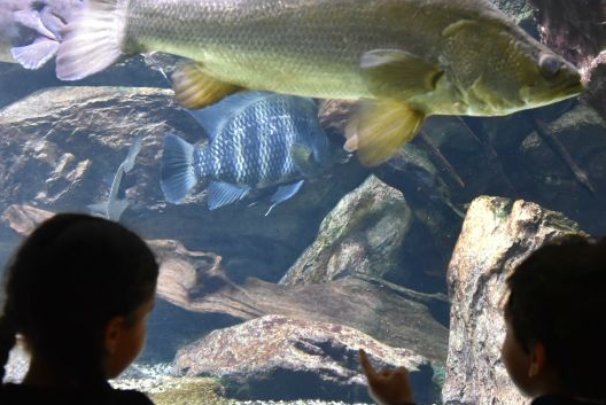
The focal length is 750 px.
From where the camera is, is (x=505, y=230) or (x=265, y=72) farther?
(x=505, y=230)

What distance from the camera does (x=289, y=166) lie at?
18.5 feet

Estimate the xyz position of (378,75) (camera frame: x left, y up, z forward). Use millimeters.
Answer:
(-173, 295, 1812)

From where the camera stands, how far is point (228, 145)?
5.56 m

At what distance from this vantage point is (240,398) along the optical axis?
478 cm

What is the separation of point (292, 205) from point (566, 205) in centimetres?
301

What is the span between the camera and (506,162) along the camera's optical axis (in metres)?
6.52

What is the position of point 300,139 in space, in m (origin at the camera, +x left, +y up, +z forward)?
(0.03, 0.45, 5.57)

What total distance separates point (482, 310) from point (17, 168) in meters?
5.21

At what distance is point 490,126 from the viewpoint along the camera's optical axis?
640 cm

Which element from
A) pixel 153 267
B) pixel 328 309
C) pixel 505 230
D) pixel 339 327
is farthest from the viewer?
pixel 328 309

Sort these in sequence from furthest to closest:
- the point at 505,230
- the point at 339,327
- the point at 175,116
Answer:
1. the point at 175,116
2. the point at 339,327
3. the point at 505,230

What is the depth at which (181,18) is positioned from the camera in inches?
75.0

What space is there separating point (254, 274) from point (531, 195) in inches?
138

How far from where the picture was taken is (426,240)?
710cm

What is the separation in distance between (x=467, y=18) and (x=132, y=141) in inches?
235

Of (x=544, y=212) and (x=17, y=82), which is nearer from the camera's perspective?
(x=544, y=212)

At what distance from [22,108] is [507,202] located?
5194 mm

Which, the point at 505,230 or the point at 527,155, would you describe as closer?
the point at 505,230

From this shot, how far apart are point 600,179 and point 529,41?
5.02 m

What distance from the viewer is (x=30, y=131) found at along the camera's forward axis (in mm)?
7479

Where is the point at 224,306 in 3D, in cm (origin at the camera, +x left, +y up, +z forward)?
(66, -88, 622)

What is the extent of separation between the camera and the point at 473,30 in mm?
1749
